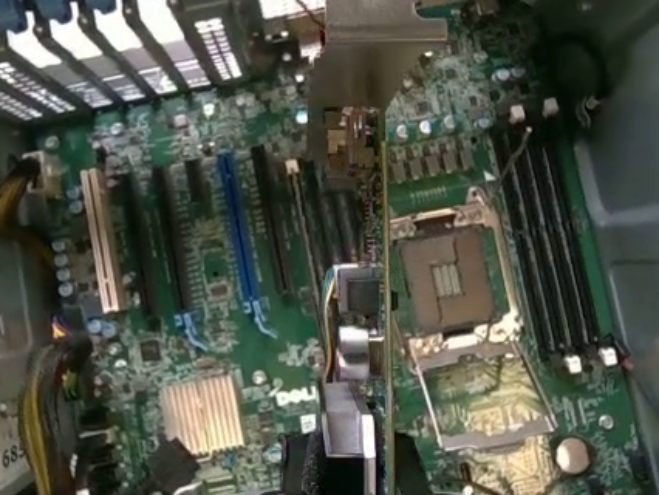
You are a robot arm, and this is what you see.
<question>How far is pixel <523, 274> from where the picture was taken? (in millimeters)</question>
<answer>Approx. 368 mm.</answer>
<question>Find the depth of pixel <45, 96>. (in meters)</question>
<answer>Approx. 0.329 m.</answer>
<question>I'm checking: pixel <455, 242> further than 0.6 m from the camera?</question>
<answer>No.</answer>
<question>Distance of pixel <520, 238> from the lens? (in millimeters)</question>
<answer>Approx. 368 mm.</answer>
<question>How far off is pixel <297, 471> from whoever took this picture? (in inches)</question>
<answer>Approx. 4.5 in.</answer>
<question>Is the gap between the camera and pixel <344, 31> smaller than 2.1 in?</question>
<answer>No.</answer>
